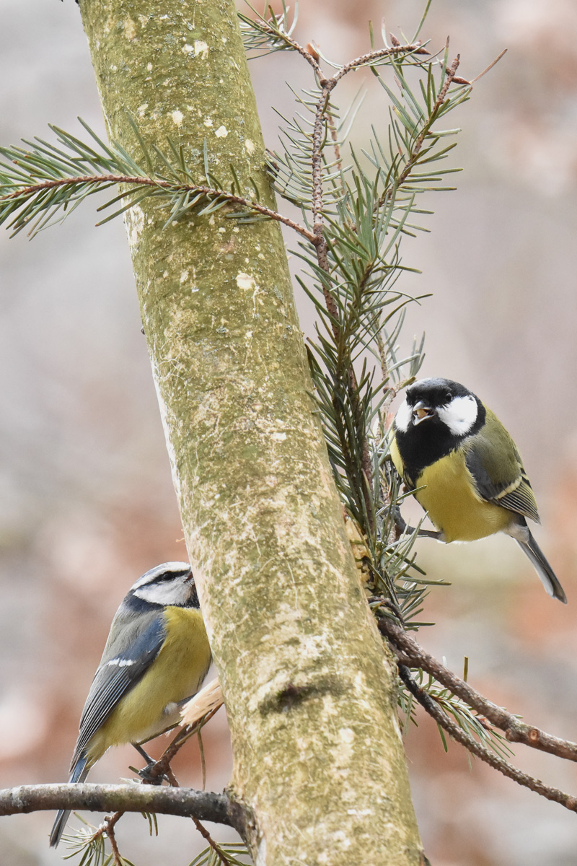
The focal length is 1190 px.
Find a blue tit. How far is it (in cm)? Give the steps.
Position in the image: (143, 668)
Edges: (55, 845), (187, 564)
Apparent size = √((187 - 55)² + (845 - 564)²) = 310 px
Physical size ≈ 11.2 cm
Distance from the camera = focal length × physical size / apparent size = 1190 × 11.2 / 310 = 43.0 cm
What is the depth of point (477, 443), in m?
0.441
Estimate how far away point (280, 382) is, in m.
0.278
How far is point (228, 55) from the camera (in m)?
0.298
